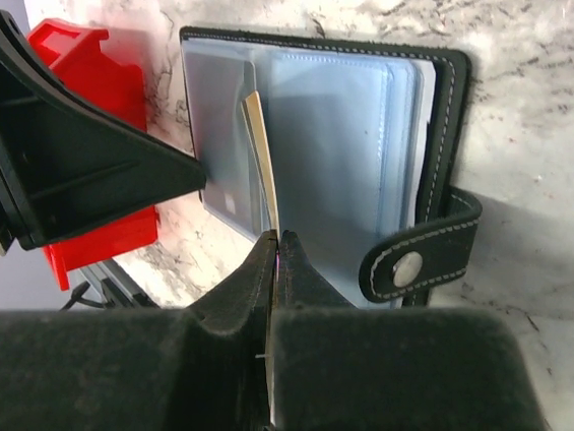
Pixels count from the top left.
Question: Identify whether the card holder seen at x=353, y=151 is left or right of the gripper in the image. Reply in plain English.
Answer: Easy: right.

Question: Estimate how much forward motion is left before the fingertips draw level with the card holder seen at x=353, y=151. Reply in plain English.
Answer: The card holder seen at x=353, y=151: 19 millimetres.

